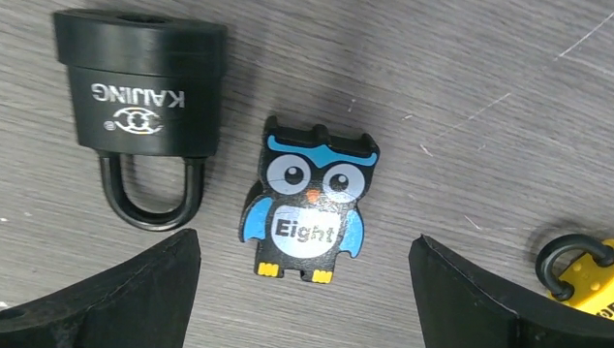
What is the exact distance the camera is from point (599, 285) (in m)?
0.199

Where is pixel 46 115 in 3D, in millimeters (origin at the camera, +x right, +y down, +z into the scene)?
(-109, -24, 177)

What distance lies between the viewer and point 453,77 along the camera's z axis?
0.180 metres

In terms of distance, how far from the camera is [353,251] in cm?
18.7

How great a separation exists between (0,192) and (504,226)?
0.783ft

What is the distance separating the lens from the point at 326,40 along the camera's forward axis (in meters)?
0.172

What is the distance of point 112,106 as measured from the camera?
15.1cm

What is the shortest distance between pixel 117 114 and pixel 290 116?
6.8 centimetres

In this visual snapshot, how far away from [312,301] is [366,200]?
0.210 ft

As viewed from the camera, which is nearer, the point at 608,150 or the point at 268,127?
the point at 268,127

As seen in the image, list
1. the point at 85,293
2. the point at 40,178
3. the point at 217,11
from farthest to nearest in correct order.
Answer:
the point at 40,178
the point at 217,11
the point at 85,293

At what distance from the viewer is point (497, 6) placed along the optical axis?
0.560 feet

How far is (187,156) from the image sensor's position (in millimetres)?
163

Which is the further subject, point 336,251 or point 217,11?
point 336,251

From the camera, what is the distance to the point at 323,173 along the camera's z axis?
0.566 feet

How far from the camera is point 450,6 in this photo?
0.557 ft

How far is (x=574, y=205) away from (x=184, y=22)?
199mm

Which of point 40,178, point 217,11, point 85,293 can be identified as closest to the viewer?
point 85,293

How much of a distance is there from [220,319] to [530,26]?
0.201 m

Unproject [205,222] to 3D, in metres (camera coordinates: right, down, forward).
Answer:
(-0.048, 0.023, 0.199)

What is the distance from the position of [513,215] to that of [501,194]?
0.049 feet

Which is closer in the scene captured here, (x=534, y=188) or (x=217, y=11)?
(x=217, y=11)

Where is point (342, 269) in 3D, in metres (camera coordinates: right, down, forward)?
(0.018, 0.049, 0.213)
